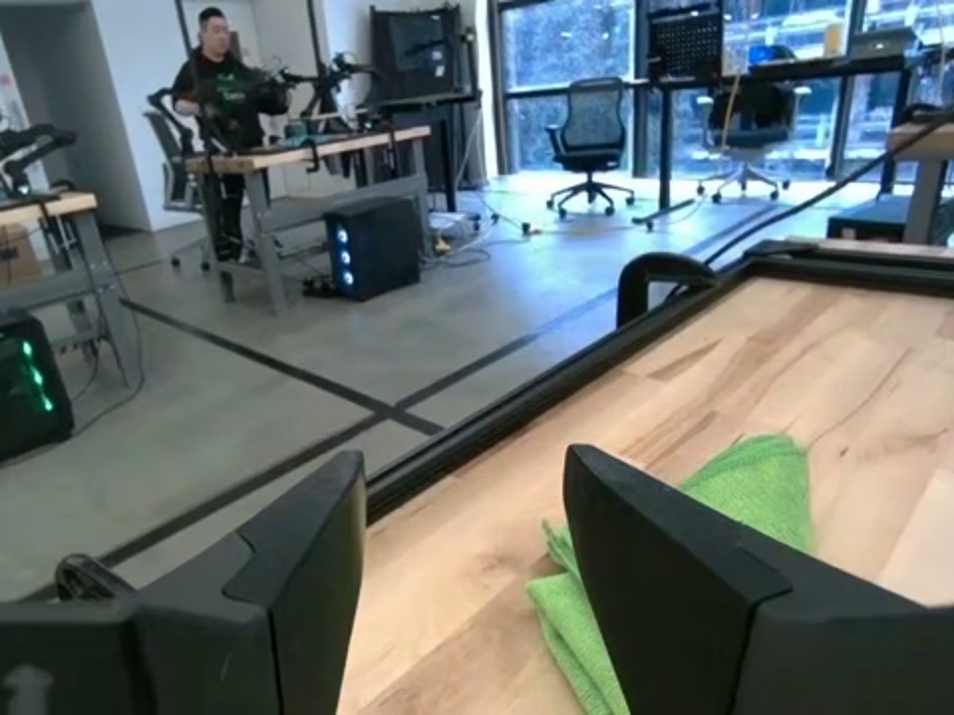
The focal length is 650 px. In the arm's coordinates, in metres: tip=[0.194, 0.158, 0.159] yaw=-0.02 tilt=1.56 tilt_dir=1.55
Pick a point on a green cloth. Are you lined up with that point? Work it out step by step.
Green cloth: at (750, 485)
Going straight down, the gripper lands: below the picture
Error right in the picture ~ 0.152 m
Error up in the picture ~ 0.184 m
Picture right, in the arm's axes = (cos(yaw), sin(yaw)) = (cos(-0.02), sin(-0.02)) = (1.000, -0.020)
Picture up, in the arm's axes = (-sin(yaw), cos(yaw)) = (0.020, 1.000)
Move = error right * picture right + error up * picture up = 0.152 * (1.000, -0.020) + 0.184 * (0.020, 1.000) = (0.156, 0.181) m
New position = tip + move = (0.194, 0.158) + (0.156, 0.181) = (0.350, 0.339) m
Length of the move = sqrt(0.156**2 + 0.181**2) = 0.239 m
Lined up (within 0.02 m)? 0.239 >= 0.02, so no
